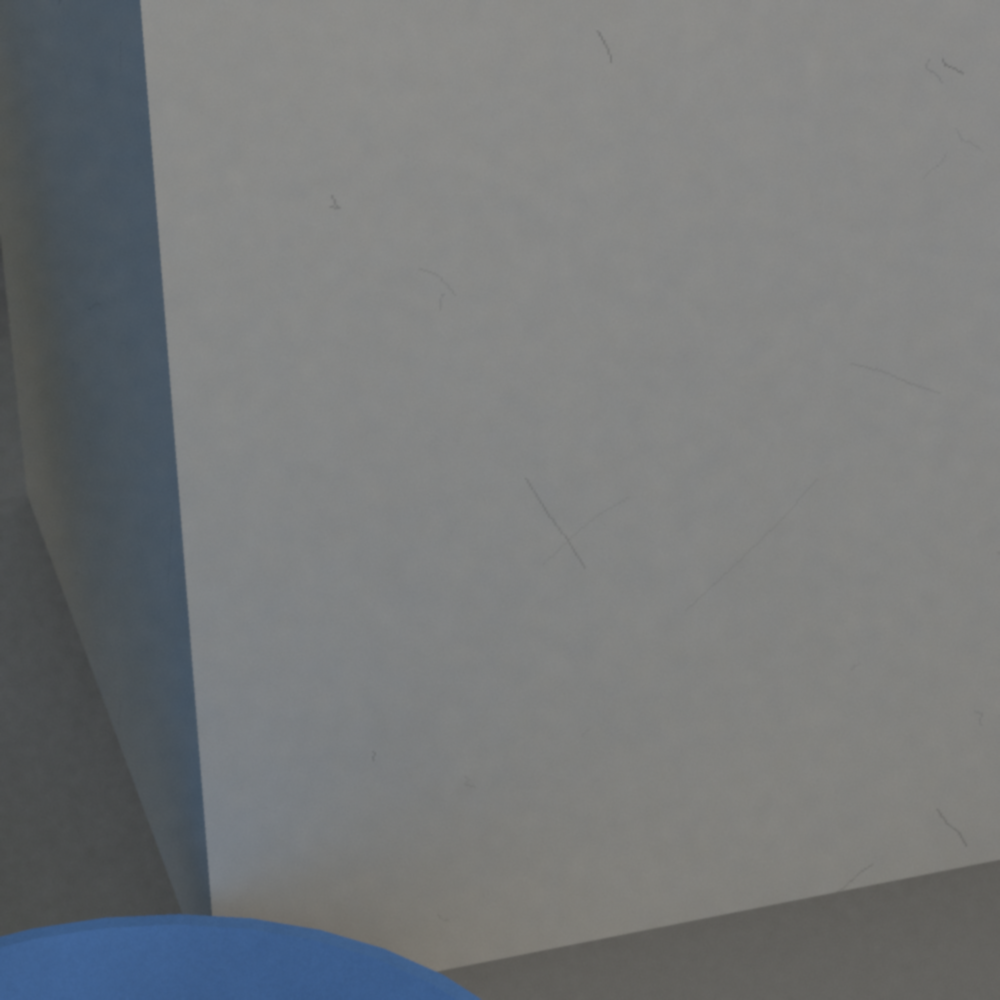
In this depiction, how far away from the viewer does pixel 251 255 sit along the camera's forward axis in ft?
1.707

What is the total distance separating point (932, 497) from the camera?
57.9 centimetres

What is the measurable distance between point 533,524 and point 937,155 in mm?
90

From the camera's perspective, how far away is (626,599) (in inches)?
22.45

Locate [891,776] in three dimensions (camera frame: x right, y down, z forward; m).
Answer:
(0.071, 0.050, 0.605)

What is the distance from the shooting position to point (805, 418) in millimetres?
564

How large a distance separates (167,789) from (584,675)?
0.274ft

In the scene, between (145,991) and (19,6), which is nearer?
(145,991)

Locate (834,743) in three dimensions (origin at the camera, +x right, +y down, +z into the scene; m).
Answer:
(0.060, 0.043, 0.597)

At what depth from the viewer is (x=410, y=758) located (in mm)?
572

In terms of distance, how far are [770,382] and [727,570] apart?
3.6 centimetres

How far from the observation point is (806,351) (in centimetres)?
55.8

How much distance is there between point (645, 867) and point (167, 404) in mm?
130

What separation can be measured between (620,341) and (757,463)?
3.6 centimetres

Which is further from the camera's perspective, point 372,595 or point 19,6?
point 19,6

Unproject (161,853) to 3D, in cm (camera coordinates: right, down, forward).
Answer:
(-6.3, 6.6, 62.7)

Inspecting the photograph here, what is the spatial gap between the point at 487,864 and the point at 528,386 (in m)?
0.093

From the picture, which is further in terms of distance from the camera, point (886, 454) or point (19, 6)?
point (19, 6)

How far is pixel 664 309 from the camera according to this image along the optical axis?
546 mm

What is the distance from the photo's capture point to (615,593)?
1.867 feet

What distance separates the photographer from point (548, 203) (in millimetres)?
531
